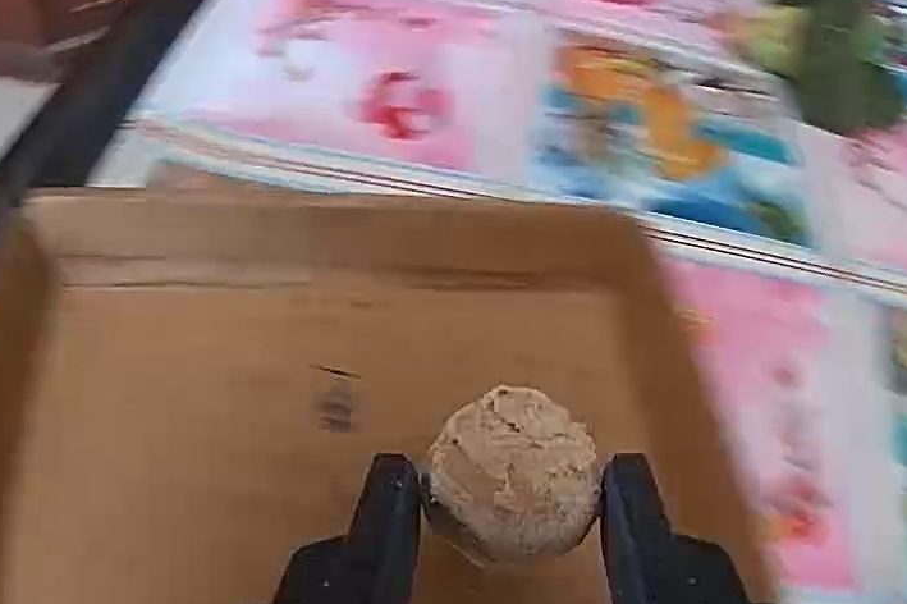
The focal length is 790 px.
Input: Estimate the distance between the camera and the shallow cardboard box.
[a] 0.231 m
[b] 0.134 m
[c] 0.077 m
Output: [a] 0.231 m
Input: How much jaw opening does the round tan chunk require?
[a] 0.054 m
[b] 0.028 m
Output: [b] 0.028 m
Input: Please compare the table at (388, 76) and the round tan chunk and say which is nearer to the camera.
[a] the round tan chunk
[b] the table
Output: [a] the round tan chunk
